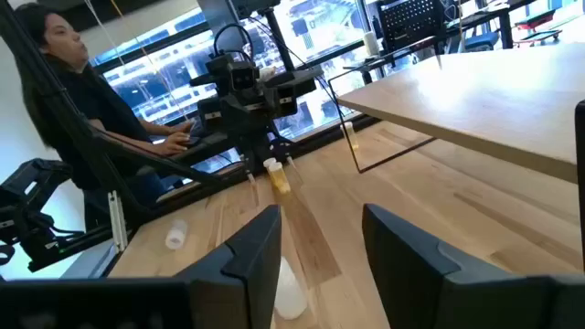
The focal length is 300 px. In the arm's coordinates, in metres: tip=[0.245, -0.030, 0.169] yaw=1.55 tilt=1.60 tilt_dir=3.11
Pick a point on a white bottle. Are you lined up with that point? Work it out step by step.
White bottle: pixel (291, 301)
Spot straight below the gripper: below the picture
Offset right in the picture ~ -0.088 m
Offset up in the picture ~ 0.166 m
Picture right, in the arm's axes = (cos(yaw), sin(yaw)) = (cos(1.55), sin(1.55)) = (0.021, 1.000)
Picture up, in the arm's axes = (-sin(yaw), cos(yaw)) = (-1.000, 0.021)
Move = offset right * picture right + offset up * picture up = -0.088 * (0.021, 1.000) + 0.166 * (-1.000, 0.021) = (-0.168, -0.085) m
New position = tip + move = (0.245, -0.030) + (-0.168, -0.085) = (0.077, -0.115) m
Length of the move = sqrt((-0.168)**2 + (-0.085)**2) = 0.188 m
Lined up (within 0.02 m)? 0.188 >= 0.02, so no
